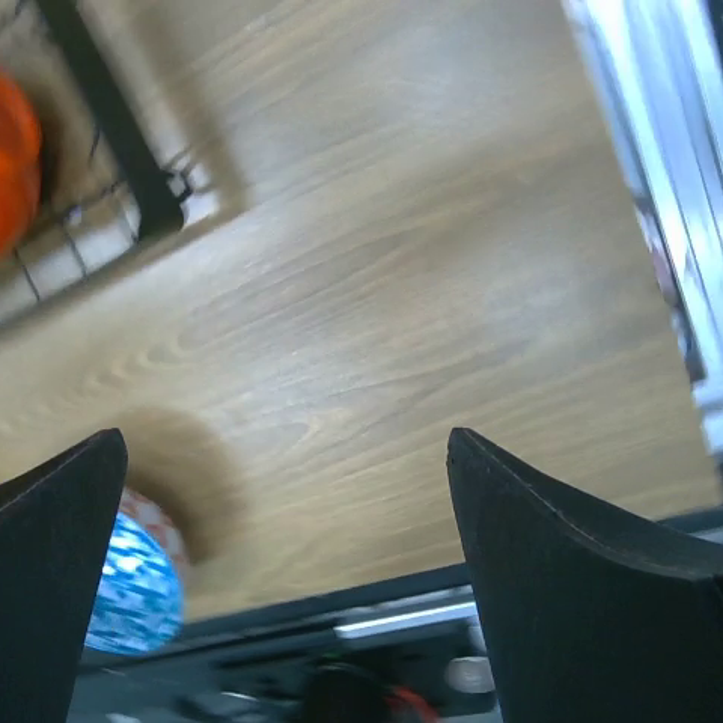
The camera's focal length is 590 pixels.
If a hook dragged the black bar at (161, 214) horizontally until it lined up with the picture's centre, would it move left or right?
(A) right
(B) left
A

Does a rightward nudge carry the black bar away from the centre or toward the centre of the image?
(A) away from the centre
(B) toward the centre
B

